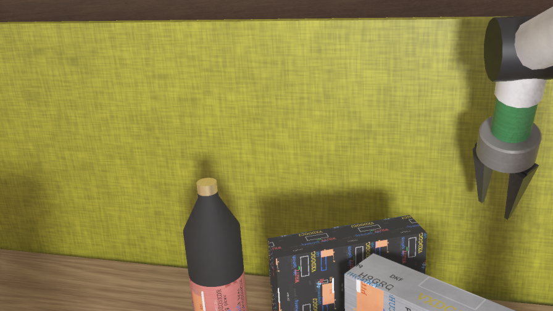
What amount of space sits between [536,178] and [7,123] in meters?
1.032

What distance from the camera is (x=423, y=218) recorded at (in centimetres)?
109.1

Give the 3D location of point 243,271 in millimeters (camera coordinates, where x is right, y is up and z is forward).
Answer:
(-52, -184, 949)

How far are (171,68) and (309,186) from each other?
0.336m

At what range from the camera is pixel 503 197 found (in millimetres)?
1038

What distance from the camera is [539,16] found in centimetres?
64.3

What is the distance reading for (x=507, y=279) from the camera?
3.594ft

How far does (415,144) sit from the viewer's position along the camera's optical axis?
3.418 feet

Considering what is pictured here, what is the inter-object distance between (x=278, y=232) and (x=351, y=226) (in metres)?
0.386

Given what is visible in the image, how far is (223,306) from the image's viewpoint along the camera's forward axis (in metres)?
0.931

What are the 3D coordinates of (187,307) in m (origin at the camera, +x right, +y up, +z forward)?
(-0.166, -0.285, 1.127)

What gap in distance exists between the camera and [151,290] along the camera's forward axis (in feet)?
3.889

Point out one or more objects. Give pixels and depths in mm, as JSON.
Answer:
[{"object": "bottle", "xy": [214, 253], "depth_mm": 893}]

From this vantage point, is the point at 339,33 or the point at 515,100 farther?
the point at 339,33

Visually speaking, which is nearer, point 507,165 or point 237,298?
point 507,165

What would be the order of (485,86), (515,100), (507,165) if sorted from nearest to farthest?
(515,100) → (507,165) → (485,86)

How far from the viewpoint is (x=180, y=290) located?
3.865 feet

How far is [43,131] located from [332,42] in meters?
0.633
